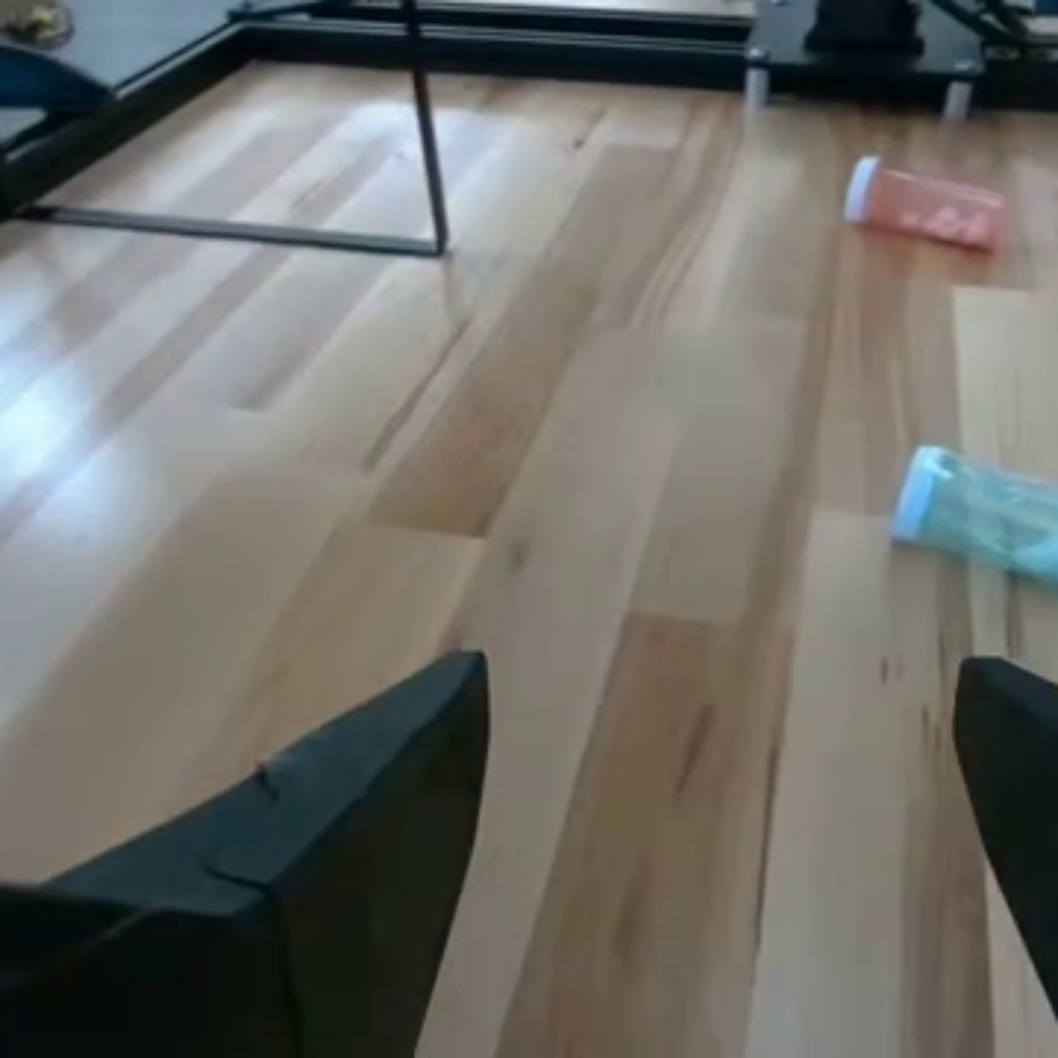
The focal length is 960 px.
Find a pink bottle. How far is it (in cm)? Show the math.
Position in the image: (947, 210)
Edge pixels: (851, 187), (1000, 219)
Apparent size = √((1000 − 851)² + (219 − 187)²) = 152 px
Real size ≈ 6.1 cm
Distance from the camera = focal length × real size / apparent size = 960 × 6.1 / 152 = 38.5 cm
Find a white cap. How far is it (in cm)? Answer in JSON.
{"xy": [868, 163], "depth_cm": 39.1}
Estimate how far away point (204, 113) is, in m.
0.50
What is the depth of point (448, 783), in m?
0.09
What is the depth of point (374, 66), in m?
0.55
